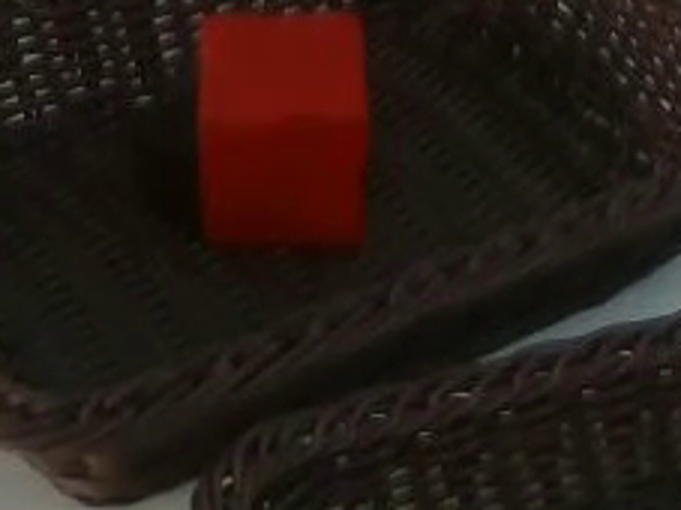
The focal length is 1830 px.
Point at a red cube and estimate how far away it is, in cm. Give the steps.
Pixel: (277, 124)
Endpoints: (282, 13), (282, 244)
Span in the image = 244 − 13 = 231 px
Physical span ≈ 6.8 cm
Distance from the camera = focal length × physical span / span in the image = 1830 × 6.8 / 231 = 53.9 cm
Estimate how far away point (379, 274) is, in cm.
56.1
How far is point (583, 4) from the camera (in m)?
0.613
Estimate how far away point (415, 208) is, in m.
0.581
